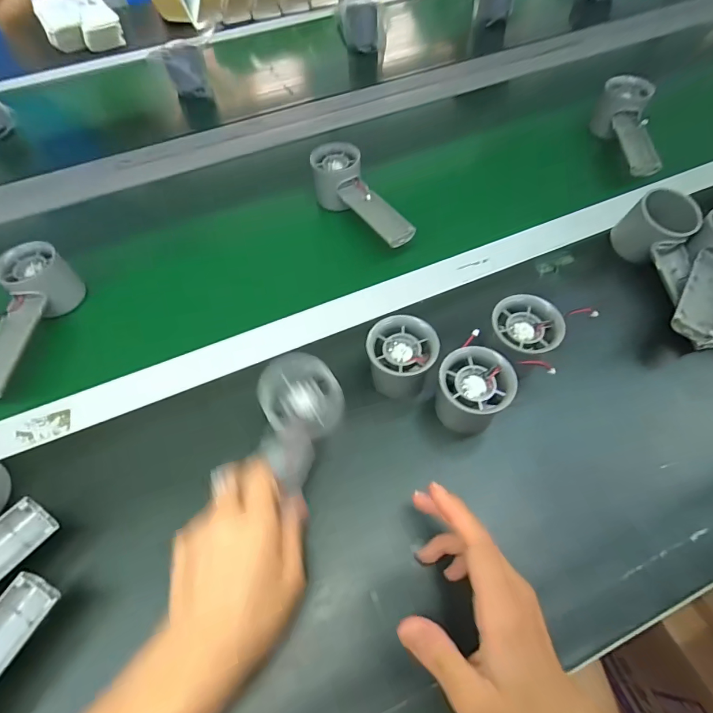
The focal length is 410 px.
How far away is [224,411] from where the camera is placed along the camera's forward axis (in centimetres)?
36.9

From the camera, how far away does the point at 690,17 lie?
0.618 metres

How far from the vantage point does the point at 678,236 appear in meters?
0.382

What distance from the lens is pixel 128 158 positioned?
0.578 m

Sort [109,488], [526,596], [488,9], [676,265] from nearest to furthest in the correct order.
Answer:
[526,596] < [109,488] < [676,265] < [488,9]

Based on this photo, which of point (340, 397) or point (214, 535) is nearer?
point (214, 535)

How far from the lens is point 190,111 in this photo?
27.33 inches

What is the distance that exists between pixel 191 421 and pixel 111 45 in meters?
0.845

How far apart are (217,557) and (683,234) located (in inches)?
18.51

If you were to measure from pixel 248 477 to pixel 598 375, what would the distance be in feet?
1.134

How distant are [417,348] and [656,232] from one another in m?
0.271

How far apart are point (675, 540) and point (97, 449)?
1.509 feet

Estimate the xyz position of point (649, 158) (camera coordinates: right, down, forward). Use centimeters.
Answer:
(34.9, -23.6, 48.6)

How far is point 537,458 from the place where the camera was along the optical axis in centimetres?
41.0

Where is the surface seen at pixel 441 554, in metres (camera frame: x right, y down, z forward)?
(0.058, 0.134, 0.278)

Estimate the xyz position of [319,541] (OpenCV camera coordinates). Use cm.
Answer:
(-2.7, 13.6, 30.1)

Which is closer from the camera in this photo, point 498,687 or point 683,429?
point 498,687

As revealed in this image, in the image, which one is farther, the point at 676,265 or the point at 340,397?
the point at 676,265

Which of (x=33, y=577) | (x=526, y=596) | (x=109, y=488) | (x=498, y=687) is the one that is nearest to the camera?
(x=498, y=687)

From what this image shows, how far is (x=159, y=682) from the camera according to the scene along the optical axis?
213 mm

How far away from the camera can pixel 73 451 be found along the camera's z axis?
34.3cm

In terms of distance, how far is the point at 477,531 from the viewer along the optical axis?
22.9 centimetres

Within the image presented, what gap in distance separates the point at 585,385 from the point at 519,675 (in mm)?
287
